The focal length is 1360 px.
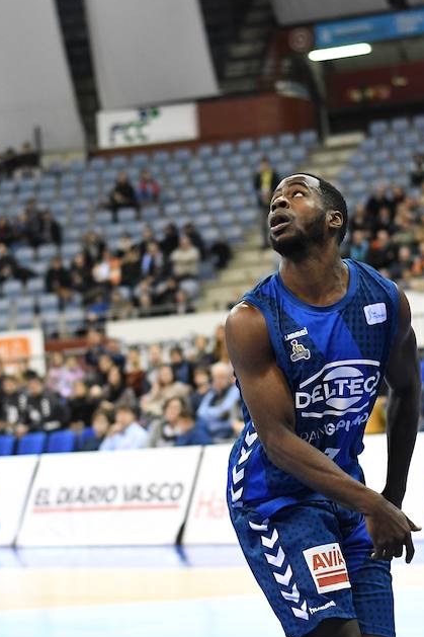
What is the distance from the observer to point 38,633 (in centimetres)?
929

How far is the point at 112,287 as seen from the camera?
80.9ft

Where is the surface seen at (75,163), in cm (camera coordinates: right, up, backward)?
(-310, 351, -3097)

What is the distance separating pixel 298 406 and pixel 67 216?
2509 cm

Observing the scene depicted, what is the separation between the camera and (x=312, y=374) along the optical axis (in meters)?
4.07

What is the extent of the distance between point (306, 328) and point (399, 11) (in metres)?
28.3

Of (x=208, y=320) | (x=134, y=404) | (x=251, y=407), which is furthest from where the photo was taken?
(x=208, y=320)

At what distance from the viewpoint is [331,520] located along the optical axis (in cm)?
414

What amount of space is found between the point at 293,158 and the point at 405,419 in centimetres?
2492

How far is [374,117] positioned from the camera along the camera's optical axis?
115ft

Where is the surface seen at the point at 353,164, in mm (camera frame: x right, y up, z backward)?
(2858, 3101, -27617)

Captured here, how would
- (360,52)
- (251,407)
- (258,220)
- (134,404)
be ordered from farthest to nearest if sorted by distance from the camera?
(360,52) → (258,220) → (134,404) → (251,407)

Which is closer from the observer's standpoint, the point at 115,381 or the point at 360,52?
the point at 115,381

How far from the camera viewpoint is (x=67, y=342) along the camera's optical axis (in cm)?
2317

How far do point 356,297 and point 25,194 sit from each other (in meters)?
26.4

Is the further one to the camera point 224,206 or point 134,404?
point 224,206

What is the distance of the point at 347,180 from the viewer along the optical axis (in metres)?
26.8

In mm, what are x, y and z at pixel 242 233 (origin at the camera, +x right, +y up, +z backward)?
(597, 1671, -26842)

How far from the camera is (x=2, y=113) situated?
31.7m

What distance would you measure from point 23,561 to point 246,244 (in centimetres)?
1349

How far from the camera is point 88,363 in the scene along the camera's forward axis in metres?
20.2

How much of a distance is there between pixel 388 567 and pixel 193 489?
33.6 feet

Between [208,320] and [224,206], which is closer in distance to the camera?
[208,320]
